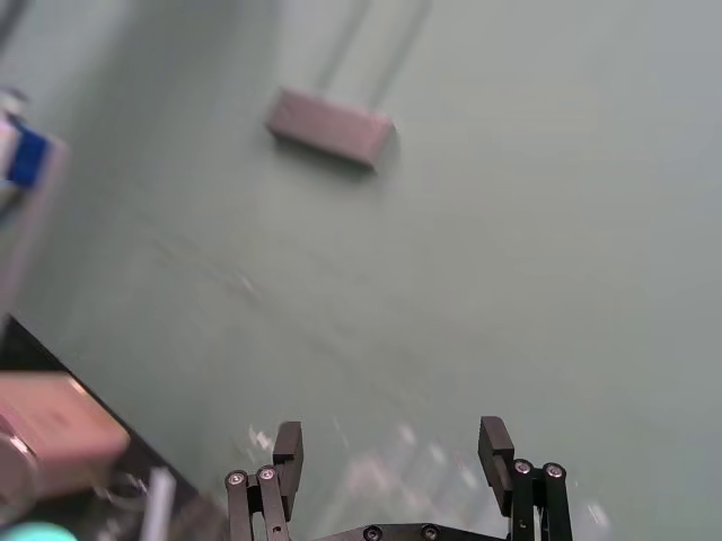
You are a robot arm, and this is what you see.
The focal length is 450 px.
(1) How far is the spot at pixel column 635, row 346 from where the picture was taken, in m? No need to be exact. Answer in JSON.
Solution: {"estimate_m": 0.60}
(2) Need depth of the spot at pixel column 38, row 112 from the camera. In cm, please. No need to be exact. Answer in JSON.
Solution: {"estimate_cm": 126}
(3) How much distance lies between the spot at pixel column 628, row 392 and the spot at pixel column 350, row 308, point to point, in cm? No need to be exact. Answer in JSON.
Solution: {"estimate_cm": 43}
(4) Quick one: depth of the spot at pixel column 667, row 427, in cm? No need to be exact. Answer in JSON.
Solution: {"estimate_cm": 57}
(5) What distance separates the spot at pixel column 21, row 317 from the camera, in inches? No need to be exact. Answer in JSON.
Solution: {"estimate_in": 43}
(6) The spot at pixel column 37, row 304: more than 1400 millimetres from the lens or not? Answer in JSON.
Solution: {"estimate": false}
